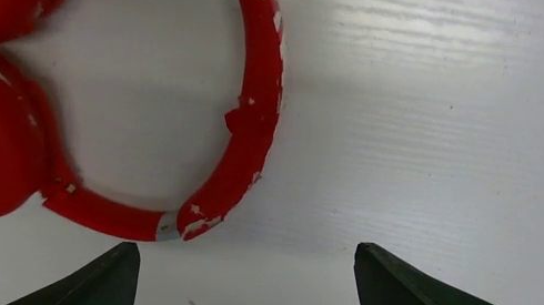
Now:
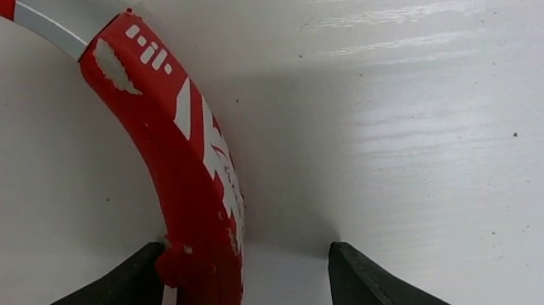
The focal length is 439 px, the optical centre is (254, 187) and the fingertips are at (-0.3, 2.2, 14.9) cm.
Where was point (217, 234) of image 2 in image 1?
[271, 94]
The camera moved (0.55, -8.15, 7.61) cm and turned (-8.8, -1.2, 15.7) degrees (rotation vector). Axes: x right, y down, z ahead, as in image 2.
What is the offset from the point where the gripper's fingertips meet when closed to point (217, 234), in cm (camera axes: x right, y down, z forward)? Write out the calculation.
In image 1: (271, 94)
Lens distortion: small
Without the rotation = (271, 94) rotated by (8.8, 1.2, -15.7) degrees = (245, 19)
Disparity in y = 19 − 234 = -215 px
Pixels from centre = 19 − 187 = -168 px
Depth = (focal length × move down − pixels from centre × move ahead) ÷ disparity = (439 × (-8.15) − (-168) × 7.61) ÷ (-215) = (-3577.85 − (-1278.48)) ÷ (-215) = -2299.37 ÷ (-215) = 10.7 cm
Right of the camera = (x − centre x) × depth ÷ focal length = (217 − 254) × 10.7 ÷ 439 = -0.9 cm
Down from the camera = (y − centre y) × depth ÷ focal length = (234 − 187) × 10.7 ÷ 439 = 1.1 cm
From the fingertips = (right, down, depth) − fingertips = (-0.9, 1.1, 10.7) − (-0.3, 2.2, 14.9) = (-0.6, -1.1, -4.2) cm
Between the fingers? no
